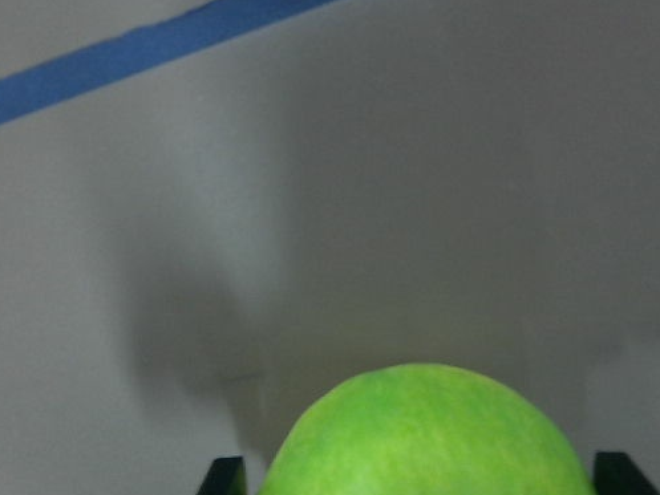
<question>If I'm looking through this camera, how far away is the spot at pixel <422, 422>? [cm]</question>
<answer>12.6cm</answer>
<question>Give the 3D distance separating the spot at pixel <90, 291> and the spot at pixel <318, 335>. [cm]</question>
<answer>5.8cm</answer>
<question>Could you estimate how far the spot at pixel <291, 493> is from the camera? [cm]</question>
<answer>12.7cm</answer>
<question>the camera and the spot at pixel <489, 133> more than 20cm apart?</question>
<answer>no</answer>
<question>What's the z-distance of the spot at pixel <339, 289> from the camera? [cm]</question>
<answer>15.6cm</answer>
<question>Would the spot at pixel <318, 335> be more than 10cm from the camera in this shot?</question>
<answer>yes</answer>
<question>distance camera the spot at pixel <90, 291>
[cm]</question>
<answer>15.8cm</answer>
